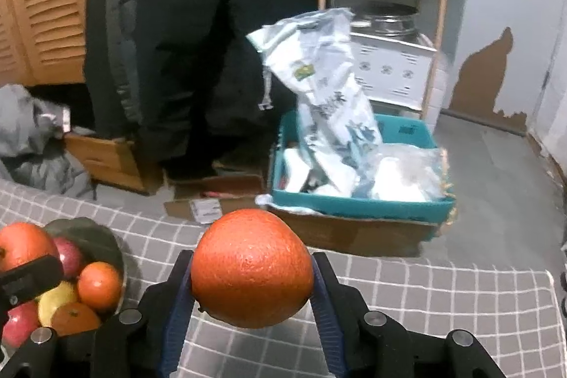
<question>If the teal bin near (395, 127) must leave the photo by the nearest side, which way does it travel, left or right?
(A) left
(B) right</question>
<answer>(B)</answer>
<question>For the apple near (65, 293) to be deleted by the crop, which half of the frame should be trimmed off, right or left?
(A) right
(B) left</question>
<answer>(B)</answer>
<question>Suppose a person claims the orange near (252, 275) is closer to the lens than the apple. Is that person right or wrong?
(A) right
(B) wrong</question>
<answer>(A)</answer>
<question>When shrinking the frame from the left edge only, which survives the crop longest, the apple or the orange near (252, 275)?
(A) the orange
(B) the apple</question>
<answer>(A)</answer>
<question>If depth keying removed only the more distant of the orange near (252, 275) and the apple, would the apple stay in the picture?
(A) yes
(B) no</question>
<answer>(B)</answer>
<question>Scanning the photo from its left edge to its right, does the centre come after or before the teal bin near (395, 127)?
(A) after
(B) before</question>
<answer>(B)</answer>
